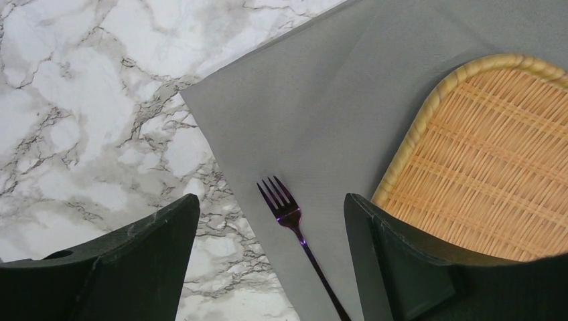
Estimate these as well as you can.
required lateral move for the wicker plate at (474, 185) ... Right.
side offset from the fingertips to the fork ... Right 0.6 cm.
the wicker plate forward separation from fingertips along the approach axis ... 6.1 cm.
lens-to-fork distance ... 26.9 cm.
